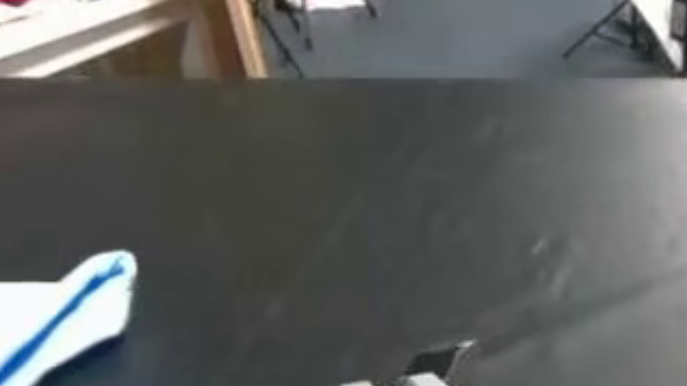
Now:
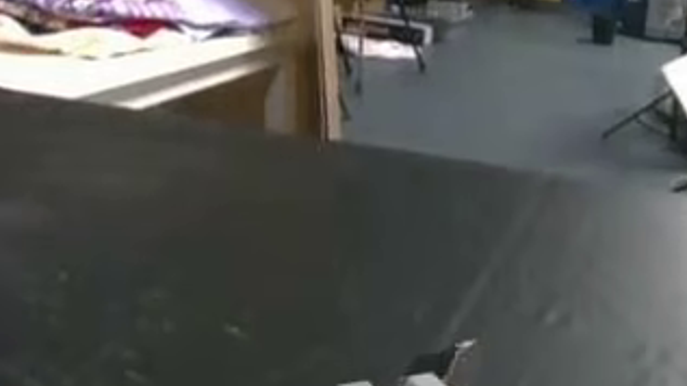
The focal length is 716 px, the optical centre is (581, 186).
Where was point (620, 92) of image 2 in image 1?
[579, 9]
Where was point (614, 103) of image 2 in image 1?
[573, 21]
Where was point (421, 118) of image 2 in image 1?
[377, 64]
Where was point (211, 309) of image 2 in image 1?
[49, 266]
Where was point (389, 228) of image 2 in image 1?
[265, 157]
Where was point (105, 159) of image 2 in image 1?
out of view
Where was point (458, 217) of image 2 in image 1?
[344, 135]
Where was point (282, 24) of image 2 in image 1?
out of view
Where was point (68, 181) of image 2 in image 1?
out of view
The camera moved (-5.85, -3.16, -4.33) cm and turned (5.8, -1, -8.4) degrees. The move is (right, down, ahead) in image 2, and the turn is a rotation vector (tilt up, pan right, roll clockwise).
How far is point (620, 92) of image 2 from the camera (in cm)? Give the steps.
In image 1: (579, 9)
Lens distortion: small
Without the rotation = (579, 9) rotated by (-5.8, 1, 8.4) degrees = (612, 86)
Disparity in x = 612 - 620 = -8 px, too small to triangulate
Depth by eye ~ 441.1 cm
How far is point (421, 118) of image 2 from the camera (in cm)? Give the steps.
In image 1: (377, 64)
Lens distortion: small
Without the rotation = (377, 64) rotated by (-5.8, 1, 8.4) degrees = (407, 111)
Disparity in x = 407 - 421 = -14 px
Pixels from centre = 407 - 581 = -174 px
Depth = (focal length * move right - pixels from centre * move ahead) / disparity = (716 * (-5.85) - (-174) * (-4.33)) / (-14) = (-4188.6 - 753.42) / (-14) = -4942.02 / (-14) = 353.0 cm
